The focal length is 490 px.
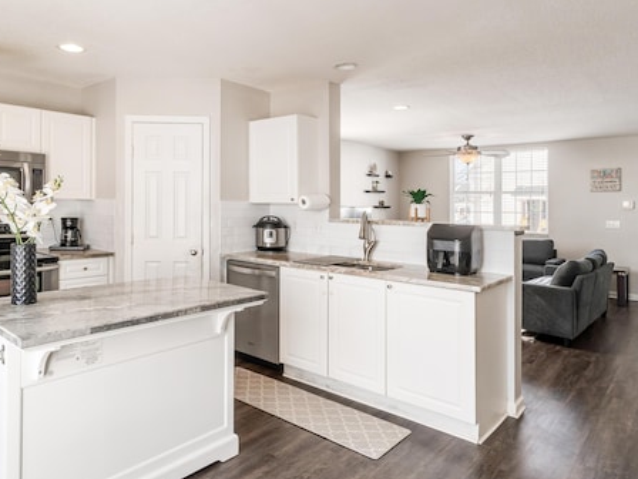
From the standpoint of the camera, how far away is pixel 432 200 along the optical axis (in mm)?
9636

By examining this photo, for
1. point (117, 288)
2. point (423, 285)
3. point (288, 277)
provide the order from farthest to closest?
point (288, 277)
point (423, 285)
point (117, 288)

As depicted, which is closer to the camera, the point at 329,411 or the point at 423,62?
the point at 329,411

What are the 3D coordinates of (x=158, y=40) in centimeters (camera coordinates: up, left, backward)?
(135, 109, -330)

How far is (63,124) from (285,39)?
214cm

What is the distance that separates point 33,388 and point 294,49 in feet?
9.14

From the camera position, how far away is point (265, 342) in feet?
13.2

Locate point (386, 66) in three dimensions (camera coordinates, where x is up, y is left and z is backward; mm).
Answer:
(1374, -526, -4035)

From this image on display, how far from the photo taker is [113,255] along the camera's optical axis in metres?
4.08

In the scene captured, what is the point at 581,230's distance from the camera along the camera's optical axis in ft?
26.8

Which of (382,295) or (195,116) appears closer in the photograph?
(382,295)

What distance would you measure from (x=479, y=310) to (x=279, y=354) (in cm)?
169

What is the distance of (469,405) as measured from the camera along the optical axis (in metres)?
2.89

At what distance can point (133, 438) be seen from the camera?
2097 mm

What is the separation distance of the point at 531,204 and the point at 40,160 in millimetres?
7603

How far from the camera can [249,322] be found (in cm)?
415

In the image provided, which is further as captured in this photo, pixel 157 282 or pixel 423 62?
pixel 423 62

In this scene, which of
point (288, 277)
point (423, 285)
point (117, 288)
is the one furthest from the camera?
point (288, 277)

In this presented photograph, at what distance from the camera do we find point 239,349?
4.23 m

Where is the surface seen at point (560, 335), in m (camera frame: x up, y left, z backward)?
(-0.96, -2.37, -5.08)

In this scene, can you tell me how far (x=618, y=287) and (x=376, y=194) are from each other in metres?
3.98

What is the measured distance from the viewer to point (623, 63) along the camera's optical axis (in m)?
4.06

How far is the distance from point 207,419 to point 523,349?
357cm
